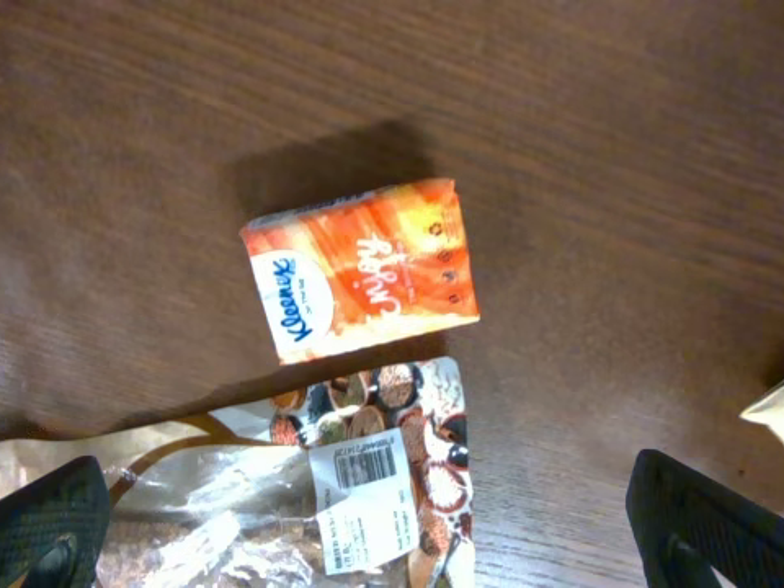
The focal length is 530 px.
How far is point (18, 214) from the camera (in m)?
0.207
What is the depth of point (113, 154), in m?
0.201
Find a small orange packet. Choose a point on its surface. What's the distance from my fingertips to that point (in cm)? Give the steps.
Where the fingertips would meet: pixel (366, 482), depth ≈ 9.5 cm
Small orange packet: pixel (358, 255), depth ≈ 18.2 cm
Ahead = object depth − fingertip depth = 18.2 − 9.5 = 8.7 cm
Right of the fingertips ≈ -0.4 cm
Down from the fingertips ≈ -4.7 cm
Distance = √(ahead² + right² + down²) = √(8.7² + (-0.4)² + (-4.7)²) = 9.9 cm
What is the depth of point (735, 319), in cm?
21.6
